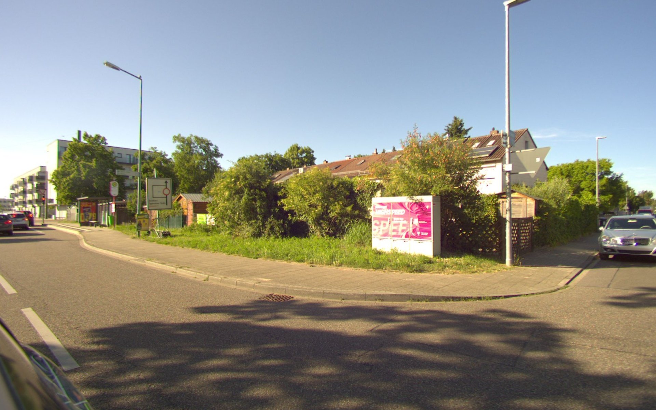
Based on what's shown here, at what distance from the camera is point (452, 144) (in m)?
9.76

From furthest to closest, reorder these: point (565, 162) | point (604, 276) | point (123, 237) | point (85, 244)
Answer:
point (565, 162), point (123, 237), point (85, 244), point (604, 276)

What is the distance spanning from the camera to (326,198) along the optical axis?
13.4 metres

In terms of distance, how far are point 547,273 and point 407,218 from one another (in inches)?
141

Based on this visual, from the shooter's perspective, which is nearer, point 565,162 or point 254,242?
point 254,242

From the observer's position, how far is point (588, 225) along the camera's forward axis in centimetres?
2159

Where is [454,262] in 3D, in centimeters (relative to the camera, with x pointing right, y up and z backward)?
(336, -146, -871)

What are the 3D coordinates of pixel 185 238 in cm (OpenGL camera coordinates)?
(-669, -163, -1662)

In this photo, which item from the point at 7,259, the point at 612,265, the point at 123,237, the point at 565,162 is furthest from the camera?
the point at 565,162

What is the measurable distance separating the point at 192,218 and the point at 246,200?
8.31 m

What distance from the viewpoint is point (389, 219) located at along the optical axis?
1017cm

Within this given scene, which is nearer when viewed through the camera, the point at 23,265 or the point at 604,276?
the point at 604,276

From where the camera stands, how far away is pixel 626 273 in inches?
329

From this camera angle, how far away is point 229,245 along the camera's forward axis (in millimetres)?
13071

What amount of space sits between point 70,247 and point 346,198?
12.4 m

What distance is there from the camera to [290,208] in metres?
14.1

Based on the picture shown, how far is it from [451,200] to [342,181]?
4.72 m

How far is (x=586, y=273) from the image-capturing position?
8.49m

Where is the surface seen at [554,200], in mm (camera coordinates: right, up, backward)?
(8598, 121, -12678)

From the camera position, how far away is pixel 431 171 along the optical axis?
373 inches

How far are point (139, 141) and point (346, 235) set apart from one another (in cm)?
1248

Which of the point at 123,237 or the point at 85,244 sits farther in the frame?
the point at 123,237

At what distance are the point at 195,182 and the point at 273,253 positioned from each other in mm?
50669
